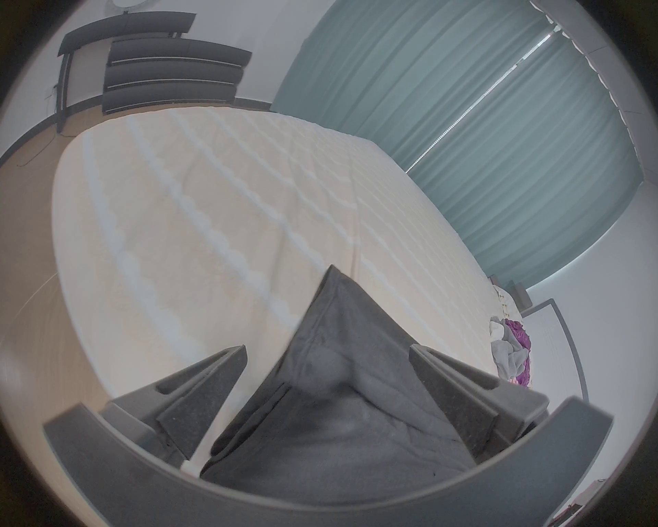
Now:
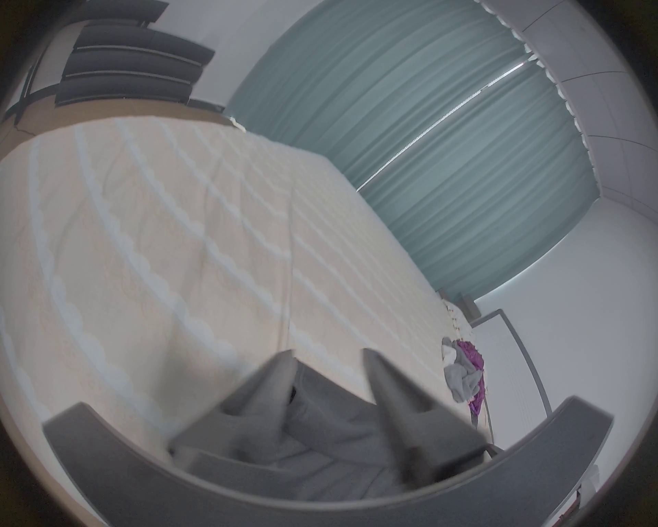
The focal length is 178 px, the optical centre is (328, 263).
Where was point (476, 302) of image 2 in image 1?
[528, 291]
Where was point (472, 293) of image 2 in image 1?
[524, 281]
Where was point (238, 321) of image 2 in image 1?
[324, 241]
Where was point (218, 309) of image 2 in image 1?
[311, 230]
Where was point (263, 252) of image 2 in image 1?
[336, 203]
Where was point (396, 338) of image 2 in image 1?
[446, 295]
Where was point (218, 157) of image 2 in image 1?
[290, 138]
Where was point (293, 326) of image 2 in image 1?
[363, 254]
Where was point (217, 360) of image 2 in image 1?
[311, 261]
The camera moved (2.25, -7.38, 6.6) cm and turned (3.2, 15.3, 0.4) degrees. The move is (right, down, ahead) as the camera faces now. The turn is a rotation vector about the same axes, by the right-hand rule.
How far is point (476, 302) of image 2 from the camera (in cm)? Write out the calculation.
Same point in image 1: (528, 291)
Lens distortion: too large to triangulate
Depth by eye ≈ 162.7 cm
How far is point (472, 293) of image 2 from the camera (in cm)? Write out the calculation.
Same point in image 1: (524, 281)
Lens distortion: too large to triangulate
Depth by eye ≈ 162.5 cm
